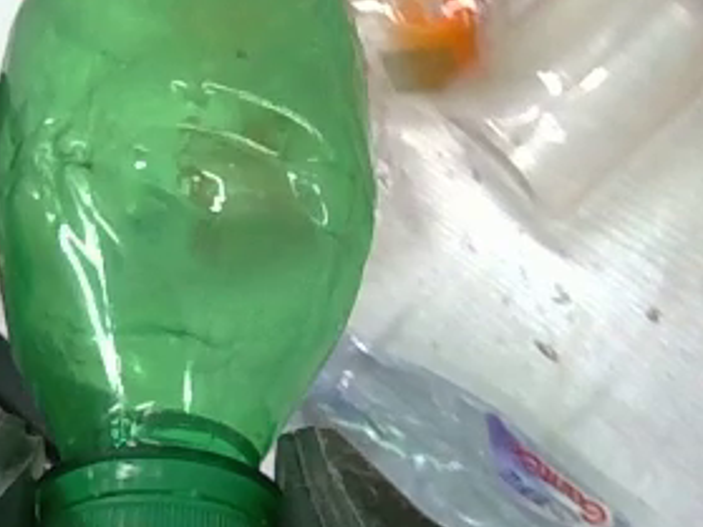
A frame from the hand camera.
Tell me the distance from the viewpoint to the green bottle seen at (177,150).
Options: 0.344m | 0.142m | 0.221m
0.142m
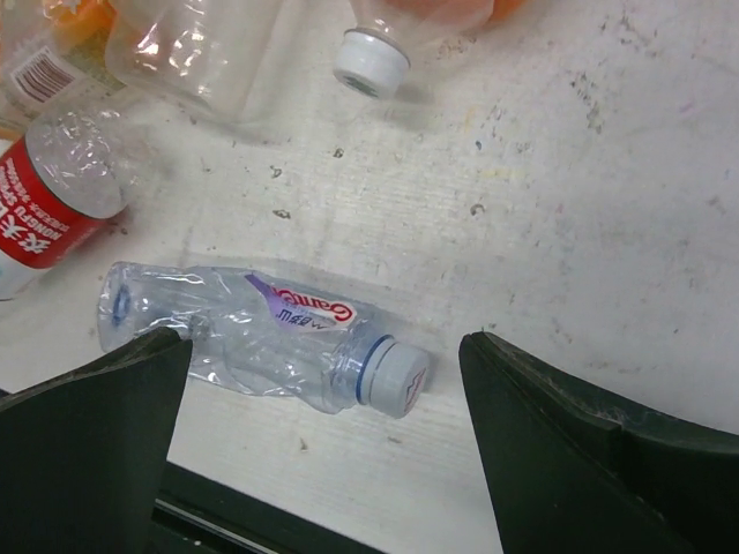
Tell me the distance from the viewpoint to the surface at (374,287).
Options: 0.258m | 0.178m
0.258m
